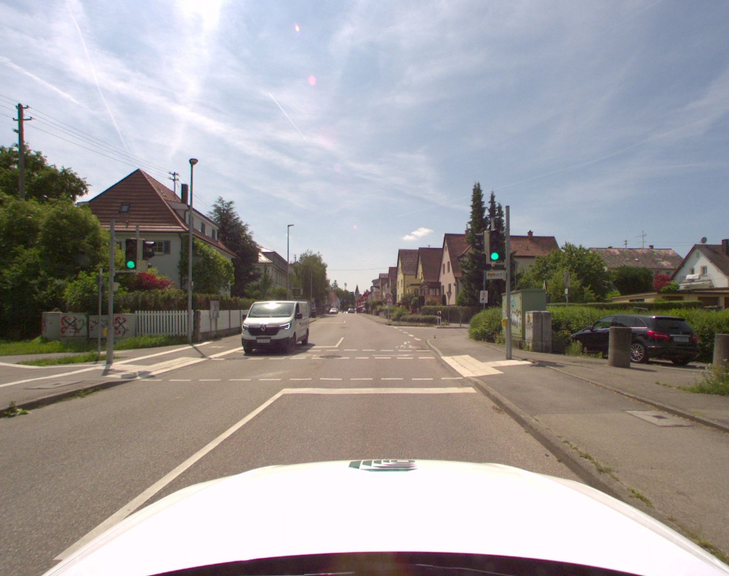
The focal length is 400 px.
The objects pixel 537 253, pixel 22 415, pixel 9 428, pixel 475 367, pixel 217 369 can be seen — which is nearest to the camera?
pixel 9 428

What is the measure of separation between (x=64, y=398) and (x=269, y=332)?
7.89m

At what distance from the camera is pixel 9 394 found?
7.54 meters

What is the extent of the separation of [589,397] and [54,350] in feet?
62.1

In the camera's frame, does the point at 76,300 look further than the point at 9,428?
Yes

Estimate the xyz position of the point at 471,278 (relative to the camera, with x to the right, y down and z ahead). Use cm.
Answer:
(983, -84, 3687)

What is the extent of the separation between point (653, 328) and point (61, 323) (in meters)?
22.4

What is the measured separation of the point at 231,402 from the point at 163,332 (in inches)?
510

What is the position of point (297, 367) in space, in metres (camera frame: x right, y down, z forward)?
(-1.91, 2.26, 11.61)

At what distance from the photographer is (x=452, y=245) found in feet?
168

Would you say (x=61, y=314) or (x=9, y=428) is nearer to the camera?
(x=9, y=428)

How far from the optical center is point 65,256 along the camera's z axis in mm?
23780

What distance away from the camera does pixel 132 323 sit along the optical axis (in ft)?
58.8

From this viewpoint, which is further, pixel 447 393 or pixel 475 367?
pixel 475 367

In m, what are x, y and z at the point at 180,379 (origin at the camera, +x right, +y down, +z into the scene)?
(-4.50, 2.23, 9.99)

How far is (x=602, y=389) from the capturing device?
6.75m

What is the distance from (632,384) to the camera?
7025 millimetres

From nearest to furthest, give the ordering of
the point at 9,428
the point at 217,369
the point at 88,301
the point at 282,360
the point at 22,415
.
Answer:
the point at 9,428 → the point at 22,415 → the point at 217,369 → the point at 282,360 → the point at 88,301

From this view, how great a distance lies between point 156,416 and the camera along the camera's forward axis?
20.5ft

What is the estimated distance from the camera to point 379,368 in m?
10.9

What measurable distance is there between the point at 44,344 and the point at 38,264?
5.91m

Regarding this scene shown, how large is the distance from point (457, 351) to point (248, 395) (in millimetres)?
8410

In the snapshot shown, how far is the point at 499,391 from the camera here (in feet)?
22.9
